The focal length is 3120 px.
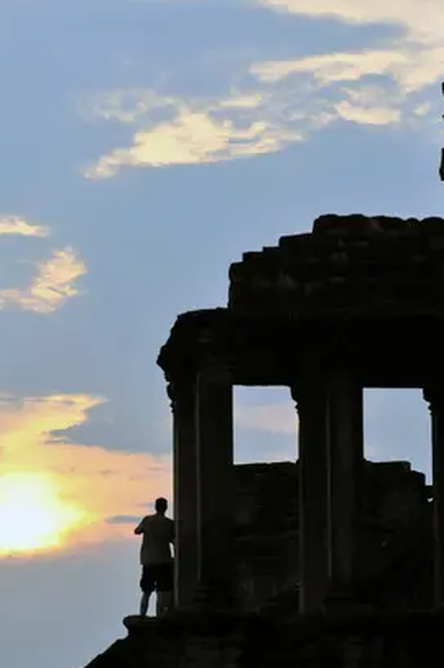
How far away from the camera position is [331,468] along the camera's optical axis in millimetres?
42580

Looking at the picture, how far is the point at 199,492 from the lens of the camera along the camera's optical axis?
141 feet

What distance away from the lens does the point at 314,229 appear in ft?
142

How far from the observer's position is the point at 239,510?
5924 cm

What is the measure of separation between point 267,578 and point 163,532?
12656 mm

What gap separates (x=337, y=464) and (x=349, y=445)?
312 mm

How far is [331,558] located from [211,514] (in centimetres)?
179

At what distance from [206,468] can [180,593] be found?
2809mm

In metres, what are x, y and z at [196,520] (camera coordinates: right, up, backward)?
(-0.36, -2.65, -44.34)

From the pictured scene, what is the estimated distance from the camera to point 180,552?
45396mm

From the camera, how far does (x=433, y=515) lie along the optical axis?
47669mm

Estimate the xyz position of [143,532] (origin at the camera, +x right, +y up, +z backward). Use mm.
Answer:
(-1179, -2991, -47052)

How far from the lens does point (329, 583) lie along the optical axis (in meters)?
42.2

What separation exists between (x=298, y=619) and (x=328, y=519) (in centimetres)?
199

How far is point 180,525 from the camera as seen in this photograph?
1789 inches

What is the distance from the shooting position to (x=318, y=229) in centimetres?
4325

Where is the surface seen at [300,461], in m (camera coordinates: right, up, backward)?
(1.14, -1.86, -45.45)
